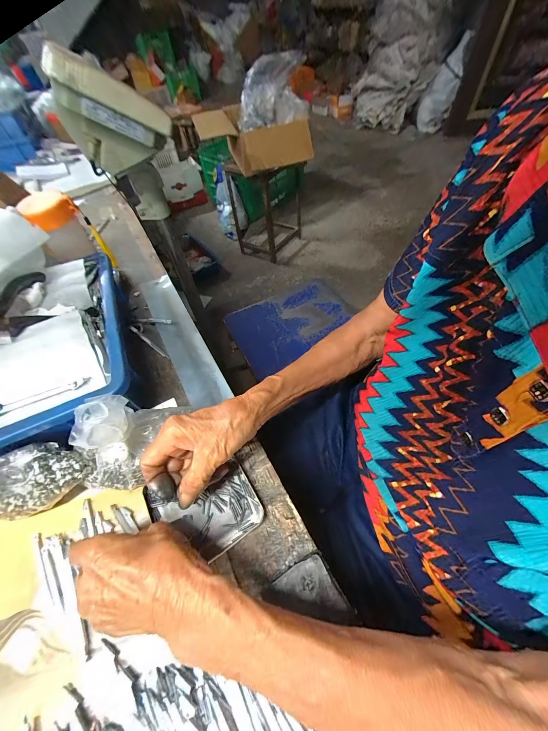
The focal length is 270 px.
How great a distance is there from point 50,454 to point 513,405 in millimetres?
387

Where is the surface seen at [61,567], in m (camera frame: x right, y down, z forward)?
(-0.197, 0.186, 0.251)

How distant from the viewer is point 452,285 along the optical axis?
216mm

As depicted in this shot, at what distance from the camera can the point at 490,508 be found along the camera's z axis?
0.636 feet

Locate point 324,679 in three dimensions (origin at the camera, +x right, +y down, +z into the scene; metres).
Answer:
(0.027, 0.168, 0.146)

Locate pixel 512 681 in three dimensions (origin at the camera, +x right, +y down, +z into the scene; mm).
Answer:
(129, 170, 147)

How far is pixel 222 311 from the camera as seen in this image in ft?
4.786

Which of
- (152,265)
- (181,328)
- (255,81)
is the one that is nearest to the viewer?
(181,328)

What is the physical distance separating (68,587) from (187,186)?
108.41 inches

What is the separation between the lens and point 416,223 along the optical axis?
1.647m

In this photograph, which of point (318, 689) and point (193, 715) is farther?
point (193, 715)

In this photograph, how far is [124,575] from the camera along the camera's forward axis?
0.180m

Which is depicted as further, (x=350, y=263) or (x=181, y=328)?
(x=350, y=263)

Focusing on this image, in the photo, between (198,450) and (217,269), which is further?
(217,269)

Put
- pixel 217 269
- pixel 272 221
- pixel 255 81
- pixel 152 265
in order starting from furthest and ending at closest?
pixel 272 221 > pixel 217 269 > pixel 255 81 > pixel 152 265

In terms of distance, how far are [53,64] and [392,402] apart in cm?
63.7

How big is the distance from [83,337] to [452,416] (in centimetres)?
36.8

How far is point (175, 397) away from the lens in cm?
35.2

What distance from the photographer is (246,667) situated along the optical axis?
0.154 m

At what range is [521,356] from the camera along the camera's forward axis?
0.164 m

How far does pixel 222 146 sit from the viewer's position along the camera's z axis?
218.6 cm

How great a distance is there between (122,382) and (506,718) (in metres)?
0.340

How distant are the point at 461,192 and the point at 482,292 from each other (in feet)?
0.230
